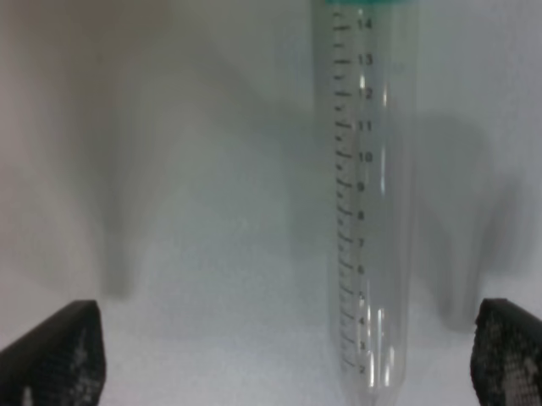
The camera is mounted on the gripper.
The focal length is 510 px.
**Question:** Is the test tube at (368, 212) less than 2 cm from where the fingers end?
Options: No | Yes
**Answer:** No

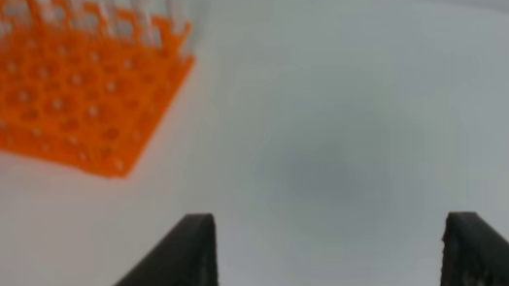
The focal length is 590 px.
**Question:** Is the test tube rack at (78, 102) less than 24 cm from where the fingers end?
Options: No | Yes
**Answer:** No

